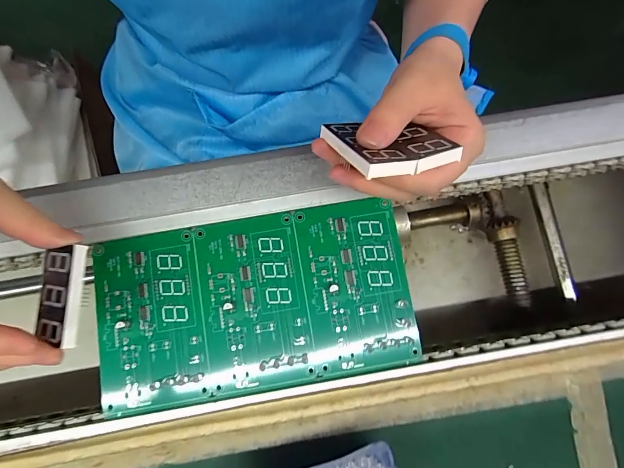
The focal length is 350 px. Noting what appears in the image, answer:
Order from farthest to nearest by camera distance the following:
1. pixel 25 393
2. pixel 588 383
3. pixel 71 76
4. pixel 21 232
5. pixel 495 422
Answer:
1. pixel 71 76
2. pixel 25 393
3. pixel 495 422
4. pixel 588 383
5. pixel 21 232

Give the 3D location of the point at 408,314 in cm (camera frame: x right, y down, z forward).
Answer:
(7.2, 6.0, 25.7)

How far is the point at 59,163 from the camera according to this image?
0.63m

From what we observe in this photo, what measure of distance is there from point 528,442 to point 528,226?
0.670ft

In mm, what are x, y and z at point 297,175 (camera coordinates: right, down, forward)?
(-11, -44, 262)

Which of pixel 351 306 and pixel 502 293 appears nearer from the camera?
pixel 351 306

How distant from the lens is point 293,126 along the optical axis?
15.70 inches

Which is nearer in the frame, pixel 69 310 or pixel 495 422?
pixel 69 310

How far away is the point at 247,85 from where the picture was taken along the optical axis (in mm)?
362

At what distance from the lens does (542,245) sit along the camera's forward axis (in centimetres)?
35.0

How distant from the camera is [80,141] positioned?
71.1 cm

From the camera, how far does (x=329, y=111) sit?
41.0cm

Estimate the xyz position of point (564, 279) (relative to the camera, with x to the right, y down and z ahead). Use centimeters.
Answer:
(24.0, 4.4, 33.2)

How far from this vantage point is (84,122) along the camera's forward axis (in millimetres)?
705

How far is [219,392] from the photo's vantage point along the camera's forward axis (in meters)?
0.25

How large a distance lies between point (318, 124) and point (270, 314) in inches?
9.57

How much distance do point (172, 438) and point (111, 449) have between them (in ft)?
0.13

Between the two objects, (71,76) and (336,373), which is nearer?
(336,373)

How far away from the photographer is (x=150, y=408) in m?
0.24

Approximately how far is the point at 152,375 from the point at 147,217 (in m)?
0.11

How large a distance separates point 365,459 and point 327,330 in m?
0.08

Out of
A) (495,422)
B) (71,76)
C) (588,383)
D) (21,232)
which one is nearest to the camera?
(21,232)

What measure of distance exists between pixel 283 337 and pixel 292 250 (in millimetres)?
64
